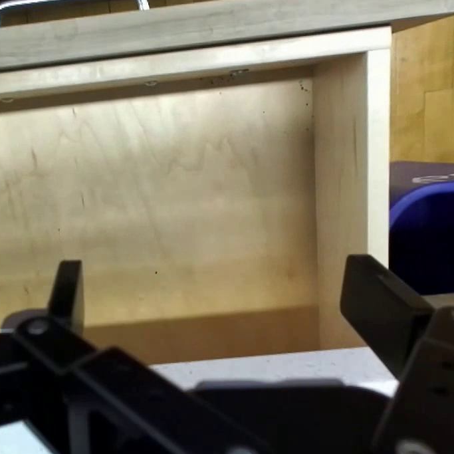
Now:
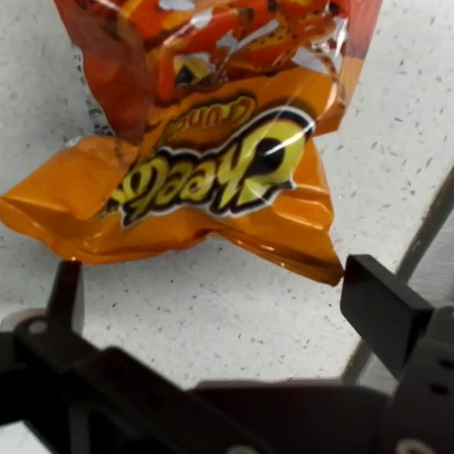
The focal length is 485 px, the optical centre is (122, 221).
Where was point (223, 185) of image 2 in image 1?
out of view
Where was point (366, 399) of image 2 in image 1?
on the gripper
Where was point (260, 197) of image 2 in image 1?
out of view
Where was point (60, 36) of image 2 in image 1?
out of view
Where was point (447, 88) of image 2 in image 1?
out of view
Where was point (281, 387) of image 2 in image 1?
on the gripper
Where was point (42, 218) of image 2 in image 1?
out of view
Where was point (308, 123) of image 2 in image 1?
out of view
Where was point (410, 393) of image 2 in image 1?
on the gripper
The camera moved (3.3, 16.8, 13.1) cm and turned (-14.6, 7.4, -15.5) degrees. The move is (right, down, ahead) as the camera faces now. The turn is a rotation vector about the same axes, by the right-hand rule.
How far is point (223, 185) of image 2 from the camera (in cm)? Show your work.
Same point in image 1: out of view, so can't triangulate
Depth ≈ 13.9 cm
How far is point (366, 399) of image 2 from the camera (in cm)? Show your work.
Same point in image 1: it moves with the camera, so can't triangulate
Depth ≈ 8.9 cm
